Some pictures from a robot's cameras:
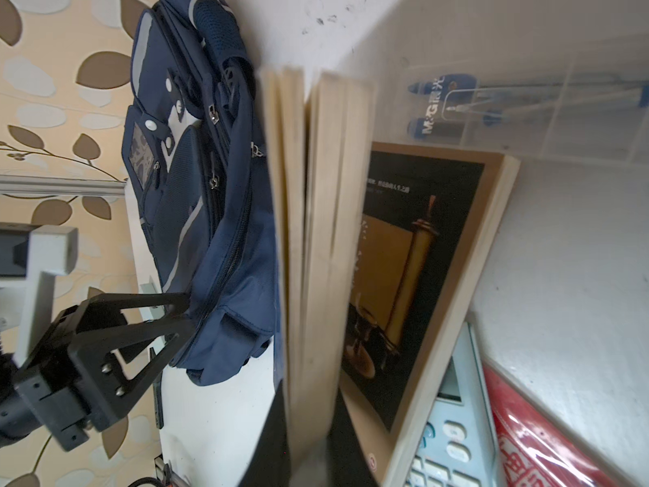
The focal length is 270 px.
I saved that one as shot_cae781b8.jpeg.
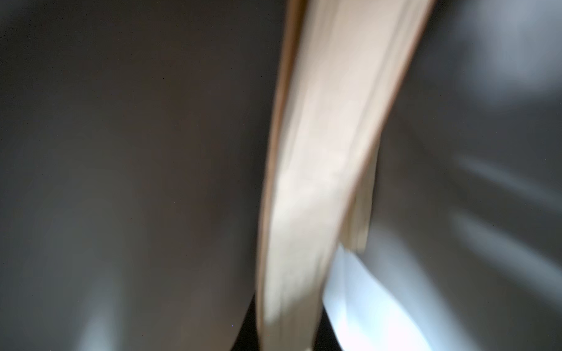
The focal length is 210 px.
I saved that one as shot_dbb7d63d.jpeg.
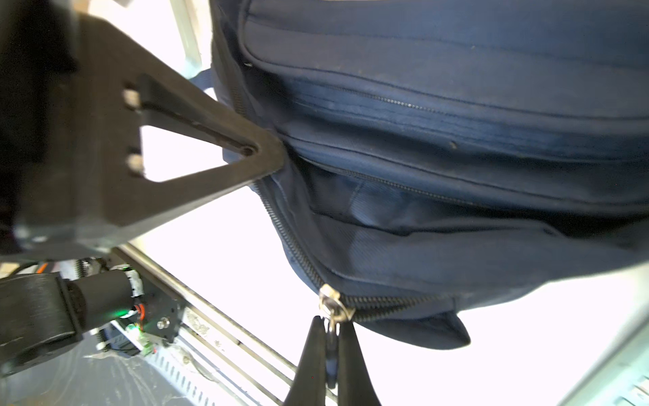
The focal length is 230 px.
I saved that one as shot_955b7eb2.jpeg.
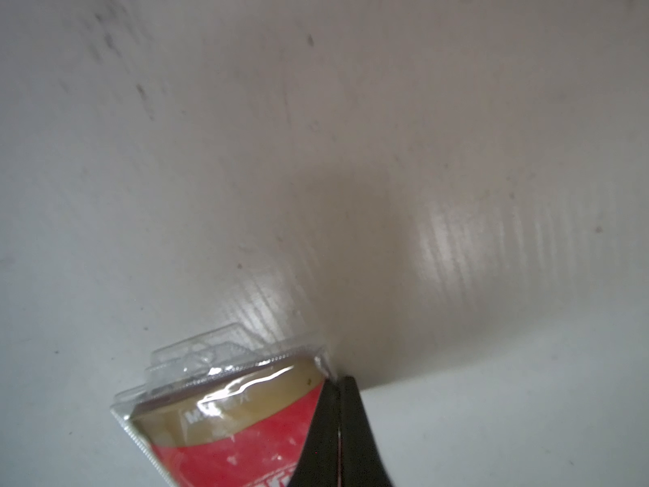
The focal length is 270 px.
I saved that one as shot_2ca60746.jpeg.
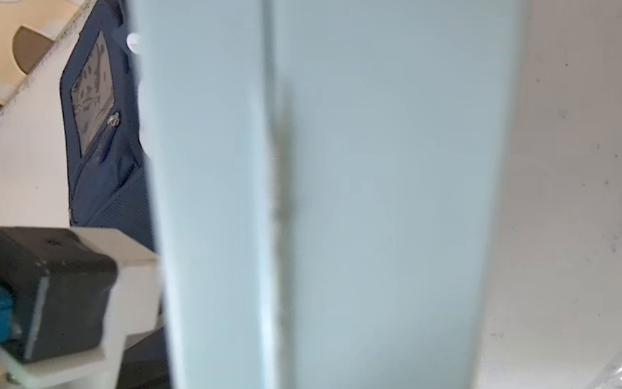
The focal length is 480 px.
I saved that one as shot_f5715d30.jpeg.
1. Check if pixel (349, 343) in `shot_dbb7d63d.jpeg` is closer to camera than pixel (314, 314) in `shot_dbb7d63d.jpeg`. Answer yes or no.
Yes
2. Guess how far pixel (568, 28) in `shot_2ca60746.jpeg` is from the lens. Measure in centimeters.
Pixel (568, 28) in `shot_2ca60746.jpeg` sits 5.7 cm from the camera.
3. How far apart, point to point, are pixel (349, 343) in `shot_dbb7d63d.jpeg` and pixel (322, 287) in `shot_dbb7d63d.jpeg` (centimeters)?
A string stretched from pixel (349, 343) in `shot_dbb7d63d.jpeg` to pixel (322, 287) in `shot_dbb7d63d.jpeg` would measure 2.9 cm.
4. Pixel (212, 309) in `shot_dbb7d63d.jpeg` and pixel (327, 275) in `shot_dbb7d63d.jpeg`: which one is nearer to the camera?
Of pixel (212, 309) in `shot_dbb7d63d.jpeg` and pixel (327, 275) in `shot_dbb7d63d.jpeg`, the shallower in depth is pixel (327, 275) in `shot_dbb7d63d.jpeg`.
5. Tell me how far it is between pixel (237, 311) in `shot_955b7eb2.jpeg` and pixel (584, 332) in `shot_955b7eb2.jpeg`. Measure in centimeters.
Between pixel (237, 311) in `shot_955b7eb2.jpeg` and pixel (584, 332) in `shot_955b7eb2.jpeg`, the distance is 33.1 cm.
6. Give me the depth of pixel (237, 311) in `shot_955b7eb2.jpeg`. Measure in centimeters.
Pixel (237, 311) in `shot_955b7eb2.jpeg` lies at roughly 28.2 cm from the camera.
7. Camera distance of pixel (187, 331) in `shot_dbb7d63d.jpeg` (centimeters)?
The estimated depth of pixel (187, 331) in `shot_dbb7d63d.jpeg` from the camera is 17.2 cm.
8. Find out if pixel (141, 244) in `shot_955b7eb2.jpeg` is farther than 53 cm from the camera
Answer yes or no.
No
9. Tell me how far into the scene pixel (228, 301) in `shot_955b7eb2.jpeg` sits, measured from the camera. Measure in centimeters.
The photo places pixel (228, 301) in `shot_955b7eb2.jpeg` at a depth of 28.6 cm.
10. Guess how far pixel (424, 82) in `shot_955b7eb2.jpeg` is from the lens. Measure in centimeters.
The camera sees pixel (424, 82) in `shot_955b7eb2.jpeg` at a depth of 9.4 cm.
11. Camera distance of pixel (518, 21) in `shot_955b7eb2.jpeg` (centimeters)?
The distance from the camera to pixel (518, 21) in `shot_955b7eb2.jpeg` is 8.4 cm.
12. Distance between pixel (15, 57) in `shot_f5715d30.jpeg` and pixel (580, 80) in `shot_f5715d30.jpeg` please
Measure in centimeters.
The actual distance between pixel (15, 57) in `shot_f5715d30.jpeg` and pixel (580, 80) in `shot_f5715d30.jpeg` is close to 75.8 cm.
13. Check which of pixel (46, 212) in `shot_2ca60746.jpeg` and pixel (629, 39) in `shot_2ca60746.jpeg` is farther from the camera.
Ranking pixel (46, 212) in `shot_2ca60746.jpeg` and pixel (629, 39) in `shot_2ca60746.jpeg` by depth, the farther comes out as pixel (46, 212) in `shot_2ca60746.jpeg`.
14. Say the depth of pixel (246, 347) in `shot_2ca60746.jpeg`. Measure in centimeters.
The range from the camera to pixel (246, 347) in `shot_2ca60746.jpeg` is 9.5 cm.
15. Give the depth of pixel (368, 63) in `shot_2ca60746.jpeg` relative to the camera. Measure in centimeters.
Relative to the camera, pixel (368, 63) in `shot_2ca60746.jpeg` sits at a depth of 6.2 cm.
